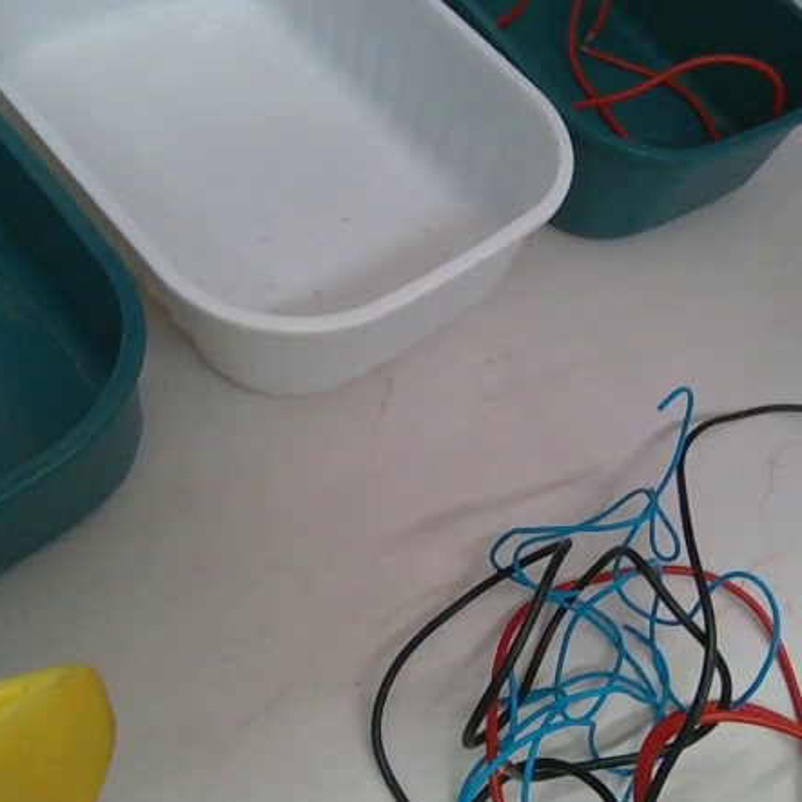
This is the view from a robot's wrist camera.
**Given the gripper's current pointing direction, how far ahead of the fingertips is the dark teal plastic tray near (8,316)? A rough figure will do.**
18 cm.

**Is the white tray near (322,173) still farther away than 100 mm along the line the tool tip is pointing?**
Yes.

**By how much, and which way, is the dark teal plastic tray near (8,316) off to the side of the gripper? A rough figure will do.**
Left by 16 cm.

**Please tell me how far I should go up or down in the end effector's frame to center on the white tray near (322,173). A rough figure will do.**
Up by 4 cm.

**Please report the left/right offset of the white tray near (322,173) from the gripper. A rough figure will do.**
Left by 6 cm.

